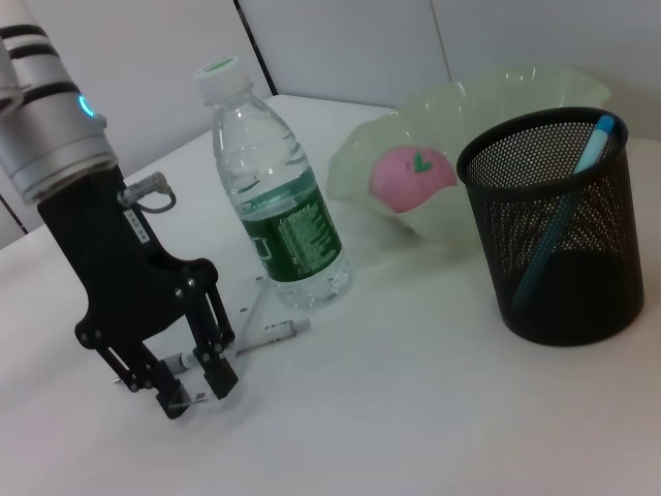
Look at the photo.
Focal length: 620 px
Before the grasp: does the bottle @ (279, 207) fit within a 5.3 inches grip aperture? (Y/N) Y
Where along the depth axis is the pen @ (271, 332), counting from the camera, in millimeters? 436 millimeters
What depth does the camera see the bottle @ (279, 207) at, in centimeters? 40.9 centimeters
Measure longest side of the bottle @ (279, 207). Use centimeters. 17.8 centimeters
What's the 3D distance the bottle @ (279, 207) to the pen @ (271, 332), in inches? 3.5 inches
